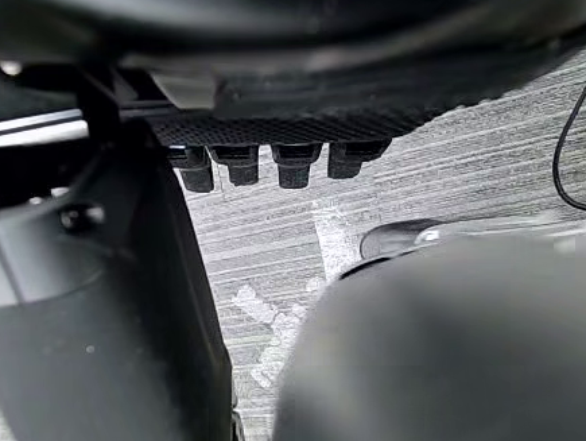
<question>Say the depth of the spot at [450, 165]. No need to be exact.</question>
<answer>Approximately 59 cm.</answer>
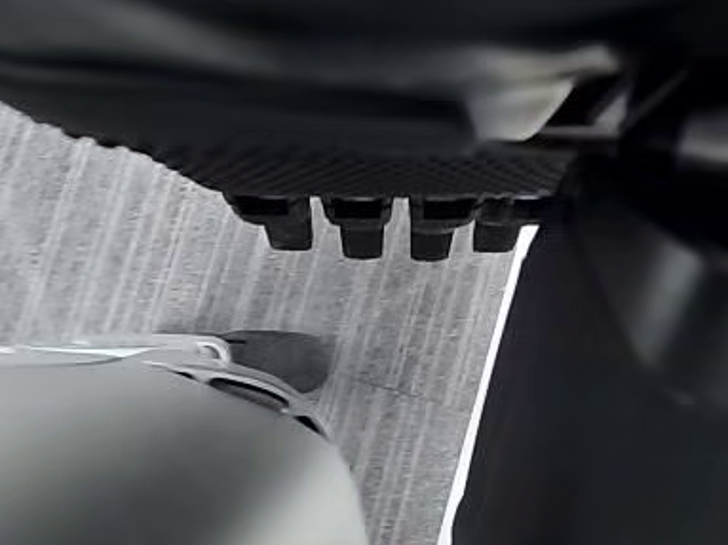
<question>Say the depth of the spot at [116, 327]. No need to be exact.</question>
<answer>Approximately 61 cm.</answer>
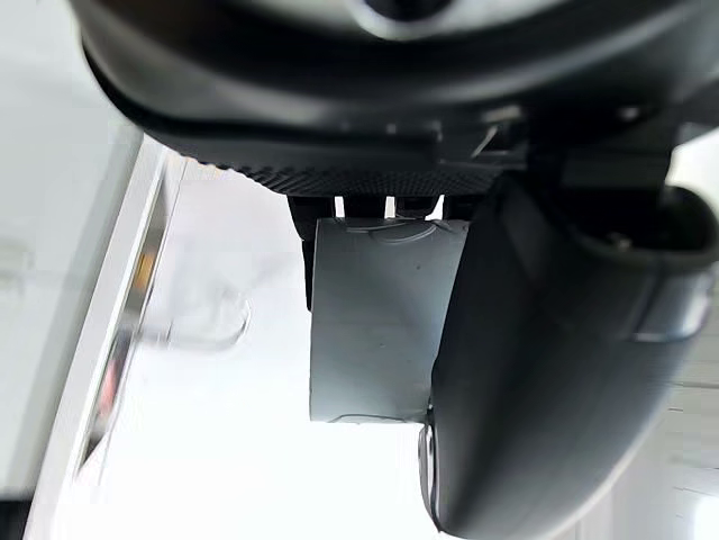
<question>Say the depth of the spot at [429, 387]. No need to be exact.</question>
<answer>Approximately 9 cm.</answer>
